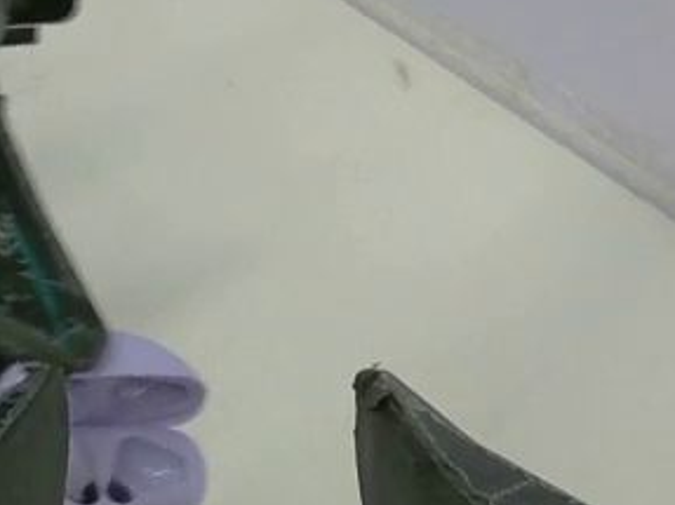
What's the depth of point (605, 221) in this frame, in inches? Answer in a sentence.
Relative to the camera, point (605, 221) sits at a depth of 22.4in.
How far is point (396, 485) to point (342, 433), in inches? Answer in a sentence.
Point (342, 433) lies at a distance from point (396, 485) of about 11.4in.
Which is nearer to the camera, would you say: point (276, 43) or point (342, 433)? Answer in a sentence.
Point (276, 43) and point (342, 433) differ in depth, and the closer of them is point (342, 433).
